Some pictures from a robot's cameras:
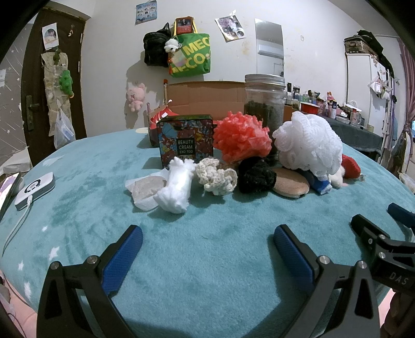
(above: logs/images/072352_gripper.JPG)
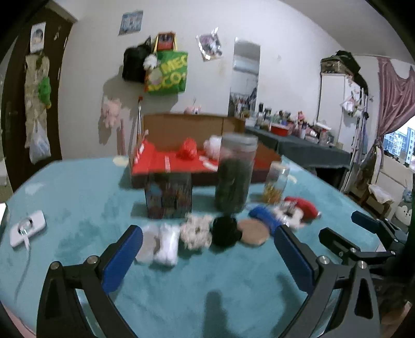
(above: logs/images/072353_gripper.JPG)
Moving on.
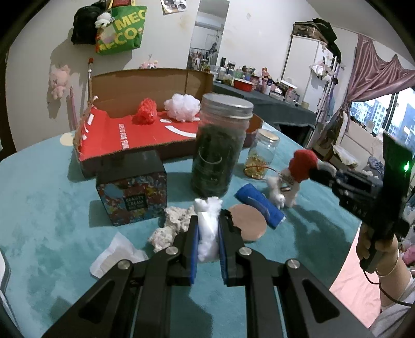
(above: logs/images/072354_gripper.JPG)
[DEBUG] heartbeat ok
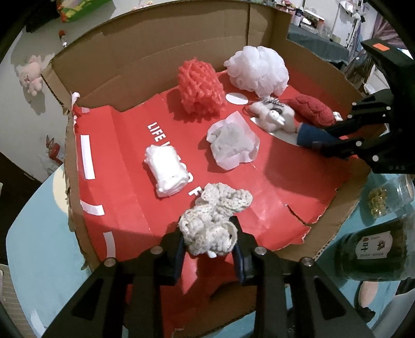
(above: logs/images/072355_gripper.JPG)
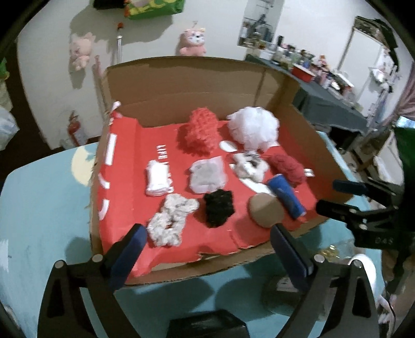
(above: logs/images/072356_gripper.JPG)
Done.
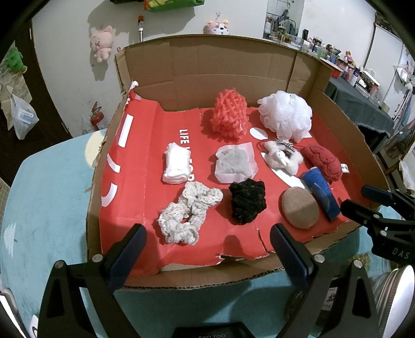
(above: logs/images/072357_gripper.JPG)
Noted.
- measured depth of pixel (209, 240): 15 cm
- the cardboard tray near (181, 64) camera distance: 19 cm
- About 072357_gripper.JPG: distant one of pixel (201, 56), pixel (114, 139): Pixel (201, 56)
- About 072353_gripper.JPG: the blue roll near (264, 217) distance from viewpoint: 23 cm
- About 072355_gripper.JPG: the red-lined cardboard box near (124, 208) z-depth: 12 cm
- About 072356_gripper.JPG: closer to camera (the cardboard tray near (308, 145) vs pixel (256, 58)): The cardboard tray near (308, 145)
